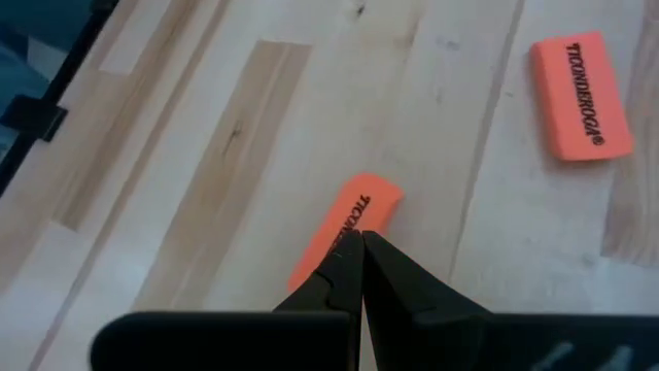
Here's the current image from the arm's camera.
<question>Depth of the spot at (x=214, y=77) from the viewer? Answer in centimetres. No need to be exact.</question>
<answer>around 20 centimetres</answer>
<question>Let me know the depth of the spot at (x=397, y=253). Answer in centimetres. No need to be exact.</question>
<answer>around 9 centimetres</answer>
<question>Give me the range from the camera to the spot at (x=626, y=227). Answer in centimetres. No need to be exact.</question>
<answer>around 11 centimetres</answer>
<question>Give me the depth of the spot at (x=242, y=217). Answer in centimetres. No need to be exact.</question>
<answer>around 16 centimetres</answer>
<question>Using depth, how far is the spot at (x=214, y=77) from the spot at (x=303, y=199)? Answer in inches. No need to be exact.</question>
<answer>around 4 inches</answer>
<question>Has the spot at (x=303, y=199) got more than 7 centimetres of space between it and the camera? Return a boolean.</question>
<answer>true</answer>
